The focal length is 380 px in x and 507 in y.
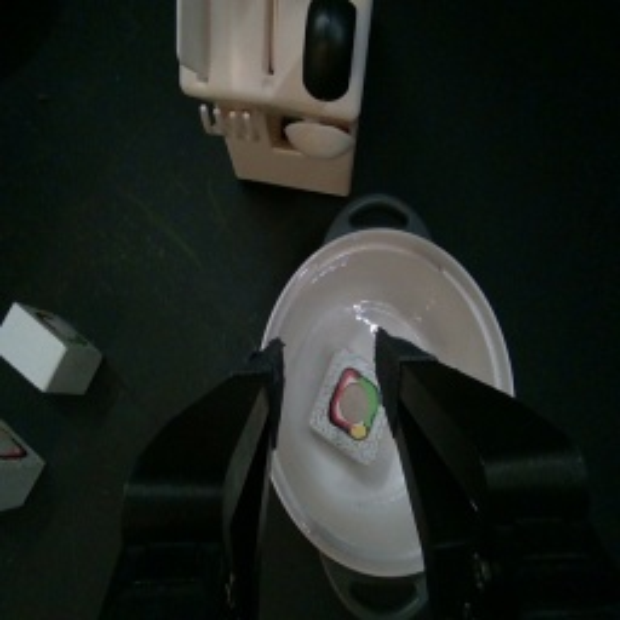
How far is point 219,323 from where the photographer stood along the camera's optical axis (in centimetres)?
19.5

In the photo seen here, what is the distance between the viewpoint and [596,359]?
18.8 centimetres

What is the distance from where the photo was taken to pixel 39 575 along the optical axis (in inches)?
7.20

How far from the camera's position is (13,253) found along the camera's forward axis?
203mm

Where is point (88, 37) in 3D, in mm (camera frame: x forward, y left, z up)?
(219, 130, 118)

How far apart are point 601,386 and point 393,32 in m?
0.178

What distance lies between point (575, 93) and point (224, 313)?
8.30 inches

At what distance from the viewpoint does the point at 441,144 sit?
20.5 centimetres

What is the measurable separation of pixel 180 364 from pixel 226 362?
0.077 ft

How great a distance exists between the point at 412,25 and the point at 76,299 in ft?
0.711

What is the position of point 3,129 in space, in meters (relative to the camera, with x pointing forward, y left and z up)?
(0.213, 0.174, 0.076)

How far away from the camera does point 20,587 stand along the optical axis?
0.182 metres

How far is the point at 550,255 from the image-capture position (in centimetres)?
19.6

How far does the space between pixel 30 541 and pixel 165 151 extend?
0.163m

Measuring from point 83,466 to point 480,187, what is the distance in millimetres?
231

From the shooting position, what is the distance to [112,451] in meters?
0.189

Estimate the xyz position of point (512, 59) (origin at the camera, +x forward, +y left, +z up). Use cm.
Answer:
(21.1, -11.2, 10.4)

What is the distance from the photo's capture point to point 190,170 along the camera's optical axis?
0.677ft
